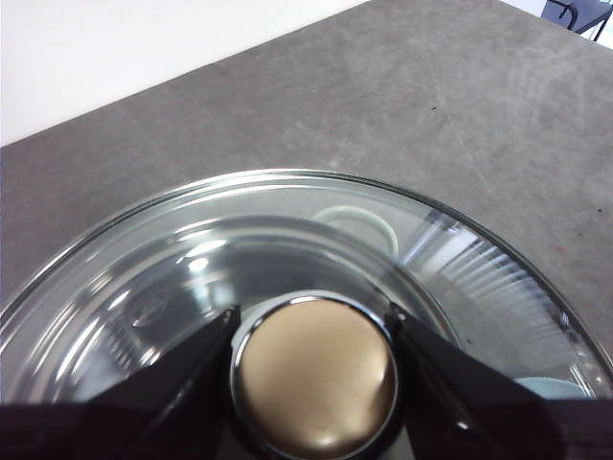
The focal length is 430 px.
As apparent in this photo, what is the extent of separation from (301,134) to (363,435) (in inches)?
19.67

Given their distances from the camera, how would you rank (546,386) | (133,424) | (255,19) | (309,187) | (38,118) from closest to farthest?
1. (133,424)
2. (546,386)
3. (309,187)
4. (38,118)
5. (255,19)

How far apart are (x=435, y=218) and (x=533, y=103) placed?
0.528 m

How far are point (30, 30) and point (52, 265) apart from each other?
441 millimetres

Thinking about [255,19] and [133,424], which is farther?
[255,19]

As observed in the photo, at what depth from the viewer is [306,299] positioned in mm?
109

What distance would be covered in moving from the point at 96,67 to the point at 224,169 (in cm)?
21.7

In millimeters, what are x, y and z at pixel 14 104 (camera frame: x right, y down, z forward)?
(-353, -149, 515)

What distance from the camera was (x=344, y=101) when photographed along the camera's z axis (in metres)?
0.611

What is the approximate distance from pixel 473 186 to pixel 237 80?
0.363 meters

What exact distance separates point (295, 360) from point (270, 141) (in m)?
0.478

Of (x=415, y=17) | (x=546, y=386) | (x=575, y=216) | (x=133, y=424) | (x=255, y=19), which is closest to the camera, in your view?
(x=133, y=424)

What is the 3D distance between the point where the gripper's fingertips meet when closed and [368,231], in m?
0.074

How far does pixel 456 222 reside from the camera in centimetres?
19.2

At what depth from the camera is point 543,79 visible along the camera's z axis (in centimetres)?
66.1

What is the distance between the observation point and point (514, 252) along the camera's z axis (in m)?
0.184

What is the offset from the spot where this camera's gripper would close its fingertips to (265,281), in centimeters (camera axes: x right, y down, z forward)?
(-2.1, -0.5, 5.7)

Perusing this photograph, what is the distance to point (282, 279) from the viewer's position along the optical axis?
7.52 inches

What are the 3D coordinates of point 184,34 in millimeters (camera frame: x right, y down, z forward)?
(-178, -272, 604)

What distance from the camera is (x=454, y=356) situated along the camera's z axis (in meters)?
0.096

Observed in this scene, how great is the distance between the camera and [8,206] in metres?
0.471

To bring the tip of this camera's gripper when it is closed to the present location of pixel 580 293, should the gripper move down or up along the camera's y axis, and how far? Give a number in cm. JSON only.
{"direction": "down", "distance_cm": 3.5}

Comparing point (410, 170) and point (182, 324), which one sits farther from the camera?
point (410, 170)

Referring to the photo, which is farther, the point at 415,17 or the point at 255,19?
the point at 415,17

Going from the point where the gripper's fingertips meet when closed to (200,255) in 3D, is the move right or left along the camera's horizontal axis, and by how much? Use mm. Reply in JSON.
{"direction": "left", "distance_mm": 49}

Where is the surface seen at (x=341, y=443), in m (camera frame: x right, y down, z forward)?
(0.006, 0.045, 0.092)

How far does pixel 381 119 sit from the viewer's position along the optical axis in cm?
58.7
